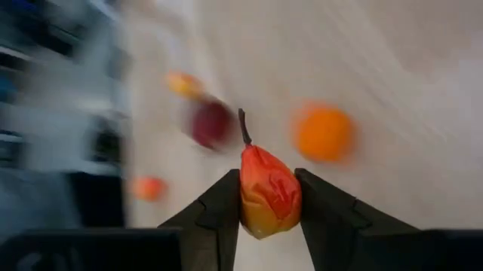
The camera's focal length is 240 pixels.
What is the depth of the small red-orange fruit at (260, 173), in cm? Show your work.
Physical size ≈ 2.0 cm
Opposite edges: (240, 174), (292, 173)
Apparent size = √((292 − 240)² + (174 − 173)²) = 52 px
Depth = focal length × physical size / apparent size = 240 × 2.0 / 52 = 9.2 cm
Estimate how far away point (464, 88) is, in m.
0.136
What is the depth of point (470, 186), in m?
0.127
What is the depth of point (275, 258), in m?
0.195
